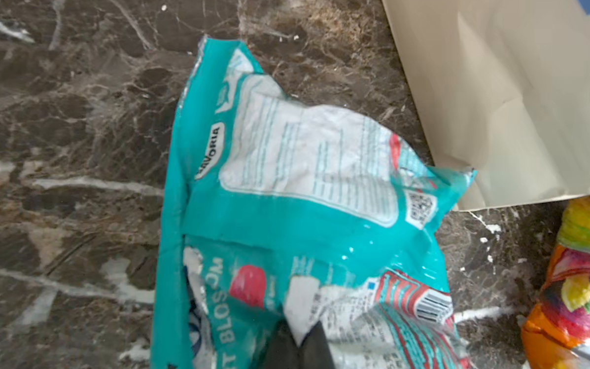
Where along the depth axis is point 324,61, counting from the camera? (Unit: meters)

0.18 m or so.

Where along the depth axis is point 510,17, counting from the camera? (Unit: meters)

0.12 m or so.

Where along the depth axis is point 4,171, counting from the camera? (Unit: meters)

0.13 m or so.

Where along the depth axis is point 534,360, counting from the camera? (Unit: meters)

0.17 m or so.

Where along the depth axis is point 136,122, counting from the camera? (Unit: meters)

0.15 m or so.

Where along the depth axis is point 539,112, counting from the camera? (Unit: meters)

0.12 m or so.

